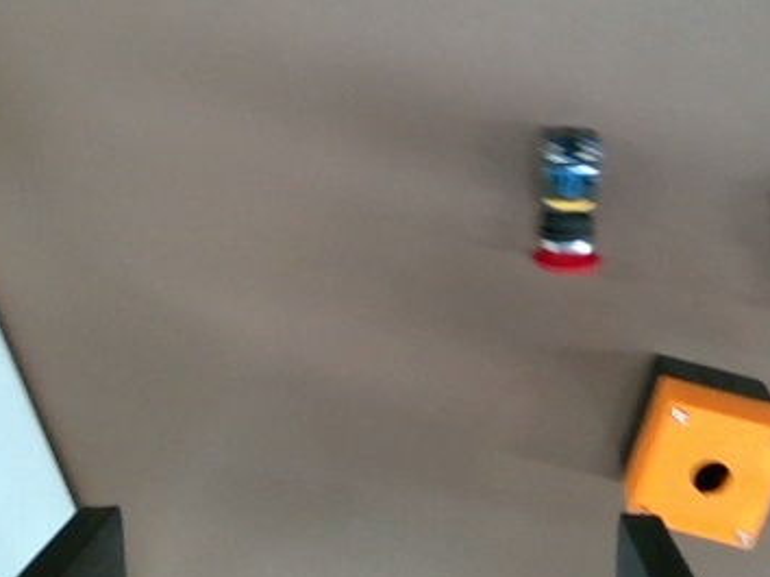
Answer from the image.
The along-axis distance from the fingertips to the orange box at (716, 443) works out to 291 mm.
Compared with the jaws, the orange box is off to the right.
